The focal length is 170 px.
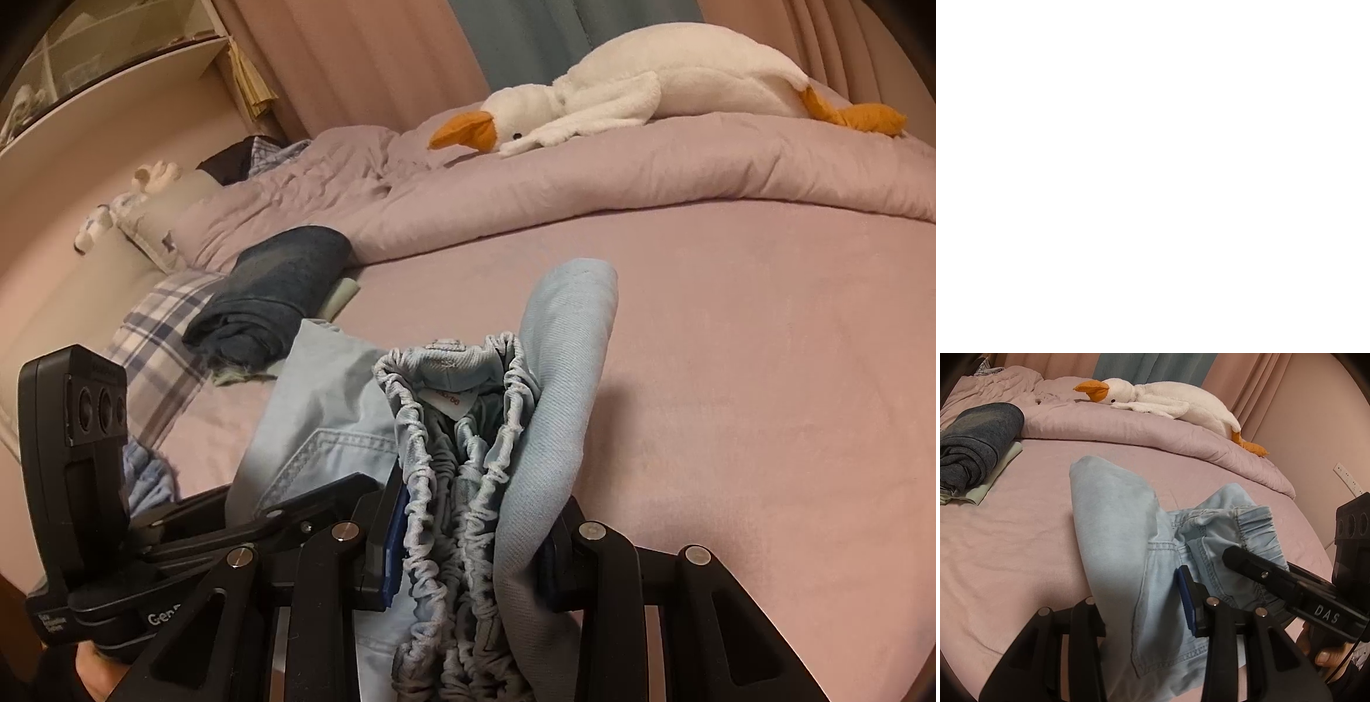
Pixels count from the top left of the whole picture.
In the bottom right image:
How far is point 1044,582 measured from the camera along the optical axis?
12.6cm

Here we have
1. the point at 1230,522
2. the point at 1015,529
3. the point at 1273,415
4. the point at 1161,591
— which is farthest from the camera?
the point at 1273,415

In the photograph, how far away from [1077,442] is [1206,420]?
46.5 cm

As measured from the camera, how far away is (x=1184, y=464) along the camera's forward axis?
36.8cm

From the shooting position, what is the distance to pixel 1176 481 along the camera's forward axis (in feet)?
1.013

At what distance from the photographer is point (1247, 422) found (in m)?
0.973

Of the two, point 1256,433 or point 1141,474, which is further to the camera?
point 1256,433

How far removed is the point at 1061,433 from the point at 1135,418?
0.180 metres

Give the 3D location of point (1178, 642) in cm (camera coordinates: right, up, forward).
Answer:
(1.6, -7.3, 8.6)

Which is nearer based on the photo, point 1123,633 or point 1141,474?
point 1123,633

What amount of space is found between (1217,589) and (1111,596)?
8.1 centimetres

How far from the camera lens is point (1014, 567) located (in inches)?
4.72

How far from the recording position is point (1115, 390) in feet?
1.368

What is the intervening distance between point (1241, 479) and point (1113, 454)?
0.392 m

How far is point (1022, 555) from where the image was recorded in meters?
0.131

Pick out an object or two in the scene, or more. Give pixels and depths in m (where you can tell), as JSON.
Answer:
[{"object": "puffy quilted duvet", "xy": [1128, 425], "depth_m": 0.326}, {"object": "fluffy white plush goose", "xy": [1169, 401], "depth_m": 0.448}, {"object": "rolled dark blue garment", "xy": [977, 444]}, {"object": "light blue pants", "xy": [1123, 524], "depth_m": 0.095}, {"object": "pink bed sheet", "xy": [1007, 541]}]

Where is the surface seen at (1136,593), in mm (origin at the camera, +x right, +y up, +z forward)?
(-9, -35, 82)

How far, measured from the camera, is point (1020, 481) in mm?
190
